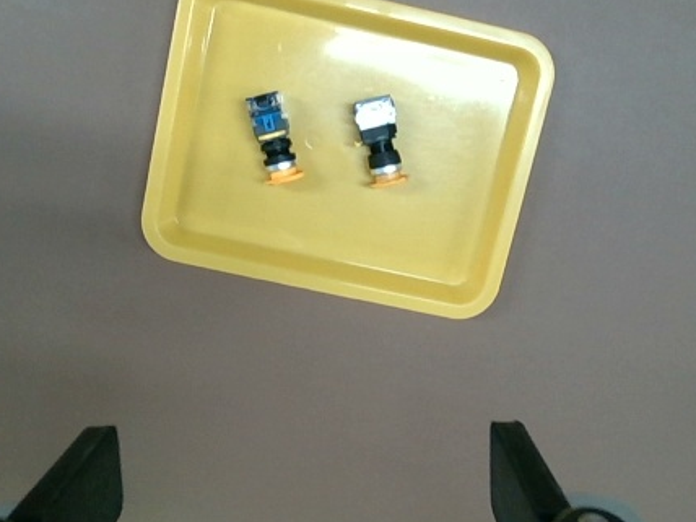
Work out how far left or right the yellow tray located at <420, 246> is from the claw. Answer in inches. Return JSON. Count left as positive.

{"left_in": -3.3}

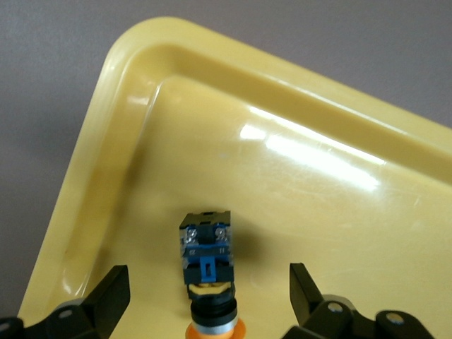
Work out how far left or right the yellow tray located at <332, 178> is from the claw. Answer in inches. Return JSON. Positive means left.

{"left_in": -3.2}

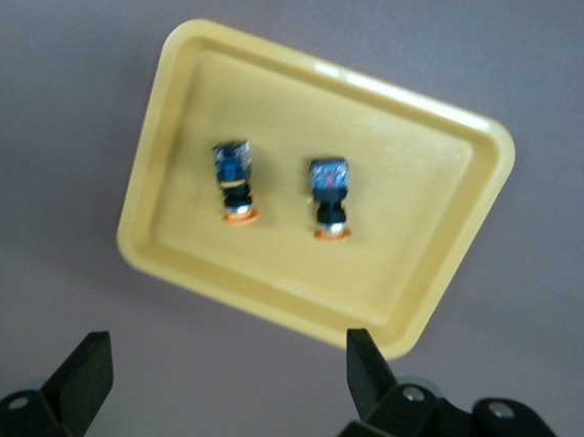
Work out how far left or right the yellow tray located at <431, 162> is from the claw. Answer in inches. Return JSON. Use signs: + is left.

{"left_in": -7.2}

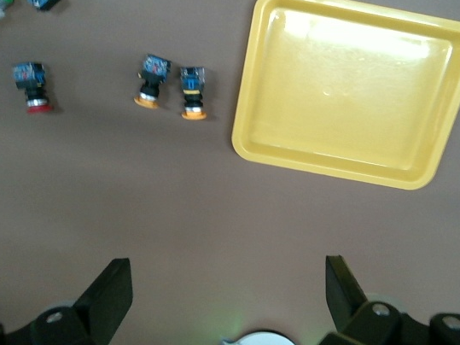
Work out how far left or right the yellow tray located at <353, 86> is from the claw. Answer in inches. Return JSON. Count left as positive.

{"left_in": -7.0}

